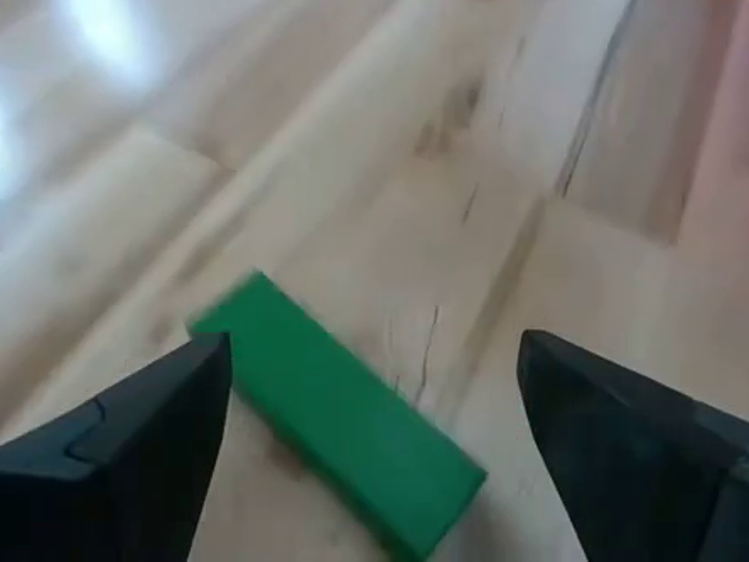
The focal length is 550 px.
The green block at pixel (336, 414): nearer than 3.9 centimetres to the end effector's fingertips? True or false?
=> True
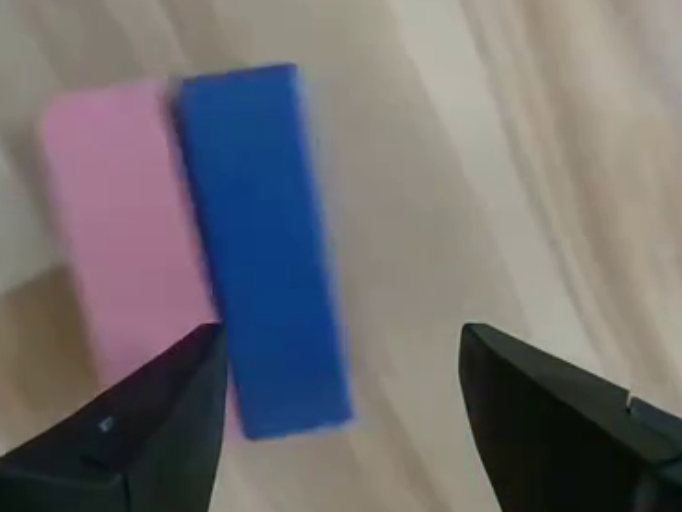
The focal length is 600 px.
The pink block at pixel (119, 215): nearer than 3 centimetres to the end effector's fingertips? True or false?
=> False
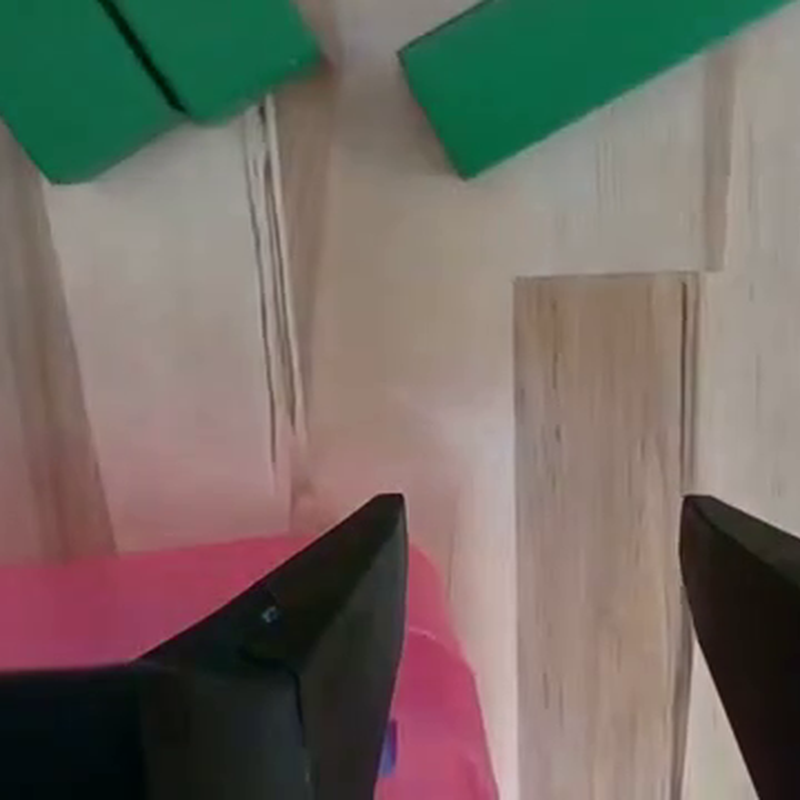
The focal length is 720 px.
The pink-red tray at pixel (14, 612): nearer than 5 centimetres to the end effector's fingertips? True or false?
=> False
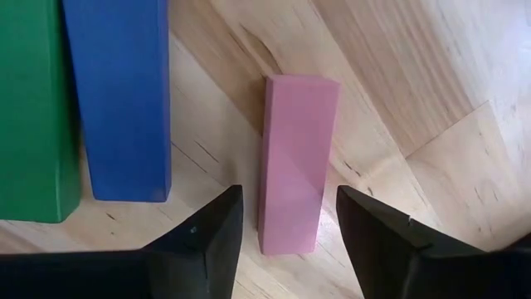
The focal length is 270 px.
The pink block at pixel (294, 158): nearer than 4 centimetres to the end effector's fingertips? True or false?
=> True
